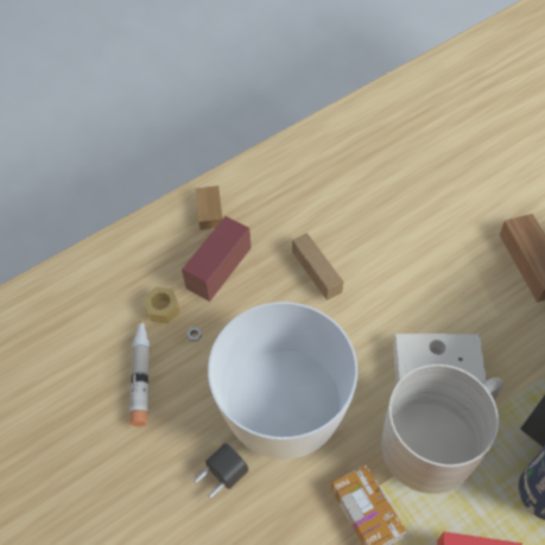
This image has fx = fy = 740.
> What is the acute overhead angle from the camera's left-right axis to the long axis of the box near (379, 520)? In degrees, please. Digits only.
62
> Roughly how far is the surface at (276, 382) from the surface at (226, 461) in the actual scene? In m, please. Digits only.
0.098
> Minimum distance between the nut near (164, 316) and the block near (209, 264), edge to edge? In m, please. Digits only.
0.015
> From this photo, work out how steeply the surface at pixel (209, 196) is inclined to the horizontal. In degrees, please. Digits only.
0
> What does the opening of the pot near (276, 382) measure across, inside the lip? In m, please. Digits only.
0.126
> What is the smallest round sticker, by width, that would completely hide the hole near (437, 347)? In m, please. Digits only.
0.016
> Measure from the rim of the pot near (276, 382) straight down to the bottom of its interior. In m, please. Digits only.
0.078
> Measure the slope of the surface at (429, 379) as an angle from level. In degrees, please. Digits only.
90
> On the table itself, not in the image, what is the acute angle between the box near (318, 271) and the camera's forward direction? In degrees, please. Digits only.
28
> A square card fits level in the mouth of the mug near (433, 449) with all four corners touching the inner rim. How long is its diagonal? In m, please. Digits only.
0.086
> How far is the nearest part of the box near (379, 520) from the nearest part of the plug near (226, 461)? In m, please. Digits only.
0.074
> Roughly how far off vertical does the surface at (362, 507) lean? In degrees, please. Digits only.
90
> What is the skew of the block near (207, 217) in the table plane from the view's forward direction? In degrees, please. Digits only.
6
